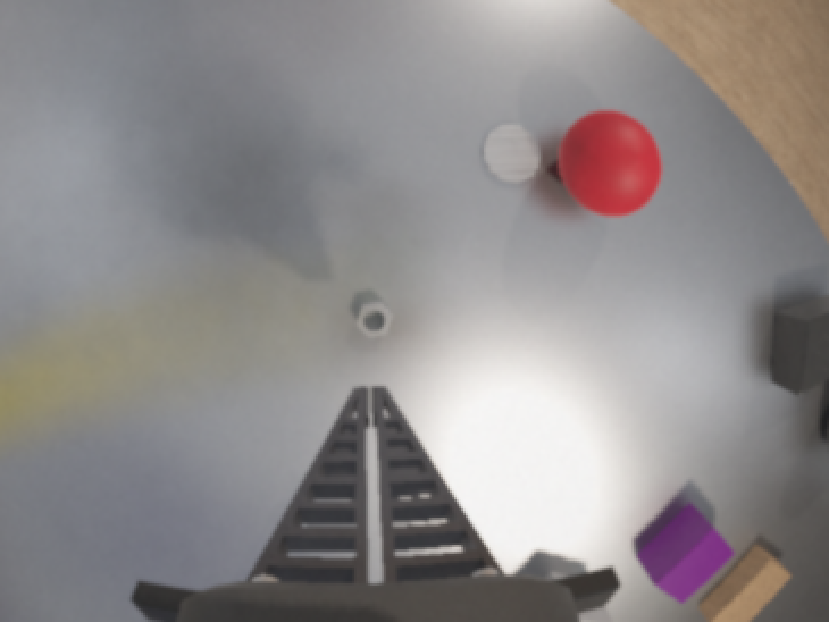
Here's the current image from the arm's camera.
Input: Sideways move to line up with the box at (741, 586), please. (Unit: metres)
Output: Right by 0.302 m
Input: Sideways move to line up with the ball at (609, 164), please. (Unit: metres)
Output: Right by 0.083 m
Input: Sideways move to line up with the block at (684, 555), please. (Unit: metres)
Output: Right by 0.187 m
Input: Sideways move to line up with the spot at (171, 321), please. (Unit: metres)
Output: Left by 0.092 m
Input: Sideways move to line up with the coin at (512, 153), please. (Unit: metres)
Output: Right by 0.060 m
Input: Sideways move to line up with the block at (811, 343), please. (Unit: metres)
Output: Right by 0.249 m
